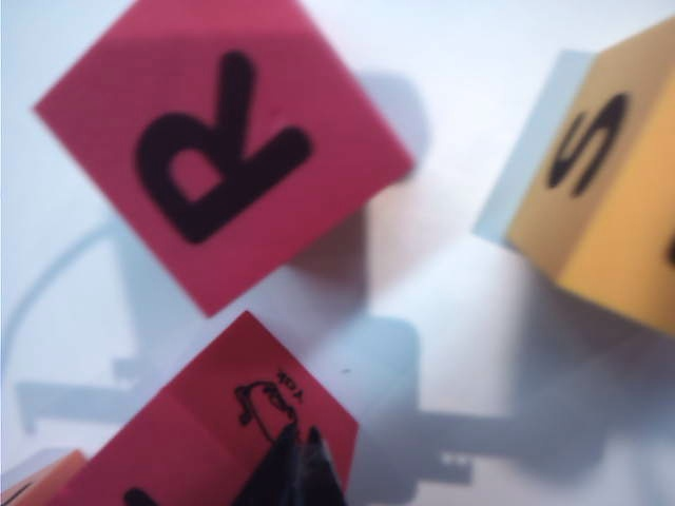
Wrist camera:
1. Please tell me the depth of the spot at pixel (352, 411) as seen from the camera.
About 5.9 in.
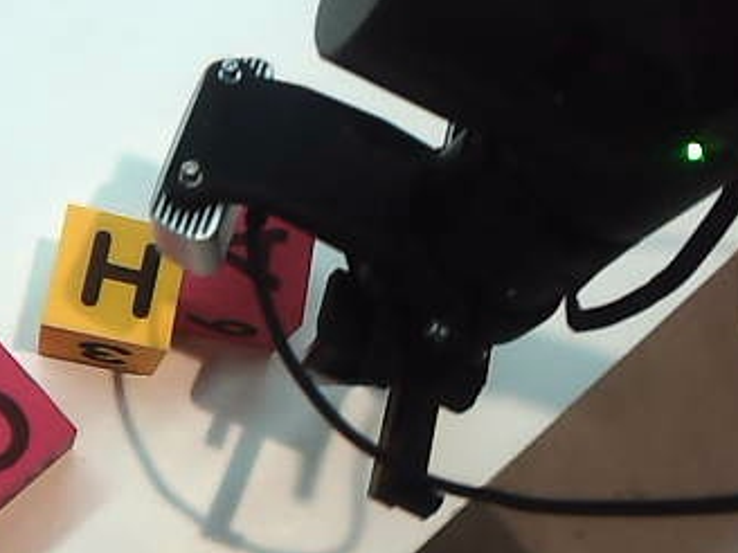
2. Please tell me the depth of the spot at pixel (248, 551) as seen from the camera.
About 16.8 in.
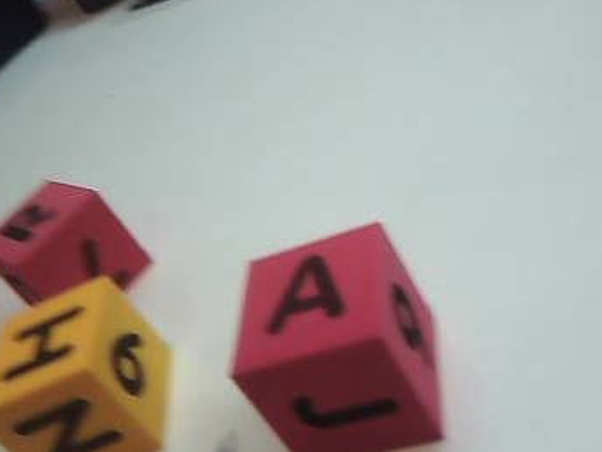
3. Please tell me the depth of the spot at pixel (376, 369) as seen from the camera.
About 9.2 in.
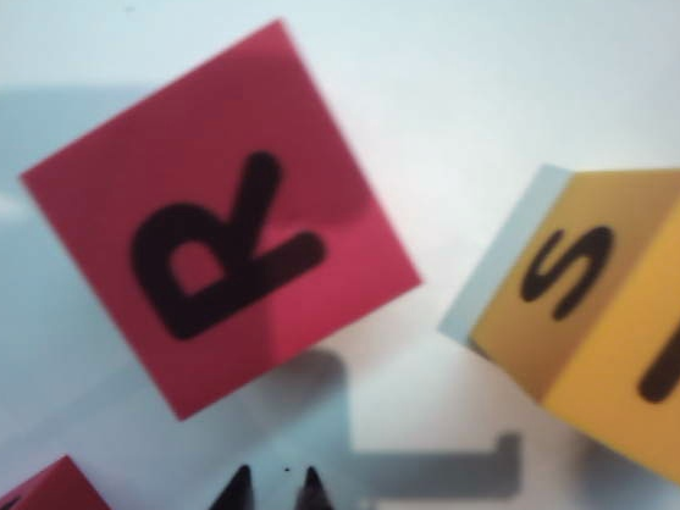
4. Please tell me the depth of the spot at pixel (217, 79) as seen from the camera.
About 3.6 in.
